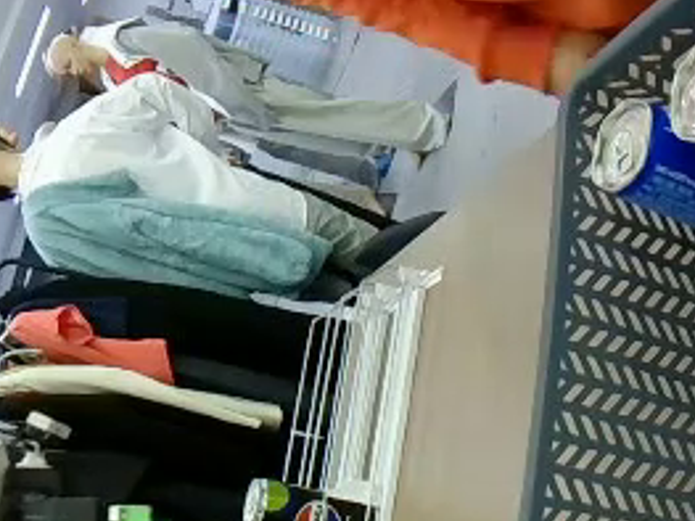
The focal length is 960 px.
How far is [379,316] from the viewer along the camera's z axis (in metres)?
1.195

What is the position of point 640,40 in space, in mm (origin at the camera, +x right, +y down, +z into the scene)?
(168, -129, 527)

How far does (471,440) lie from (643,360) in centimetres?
34.4

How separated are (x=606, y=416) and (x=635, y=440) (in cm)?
2.4

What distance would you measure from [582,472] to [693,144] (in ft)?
0.597

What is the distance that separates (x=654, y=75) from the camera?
1.807 feet

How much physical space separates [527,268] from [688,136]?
1.324 feet

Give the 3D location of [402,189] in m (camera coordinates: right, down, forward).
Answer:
(0.253, -0.328, 4.354)

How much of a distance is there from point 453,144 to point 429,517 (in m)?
3.028

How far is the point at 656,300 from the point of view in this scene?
21.53 inches

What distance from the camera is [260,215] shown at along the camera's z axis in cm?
238.1

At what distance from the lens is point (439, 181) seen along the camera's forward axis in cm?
381.8

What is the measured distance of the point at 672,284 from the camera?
55.6 centimetres

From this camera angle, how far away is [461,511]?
2.694ft

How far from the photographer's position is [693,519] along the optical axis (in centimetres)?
51.6

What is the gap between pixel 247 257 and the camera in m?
2.372

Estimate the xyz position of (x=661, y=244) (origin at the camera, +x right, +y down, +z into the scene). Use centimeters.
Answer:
(19.0, -1.3, 56.0)
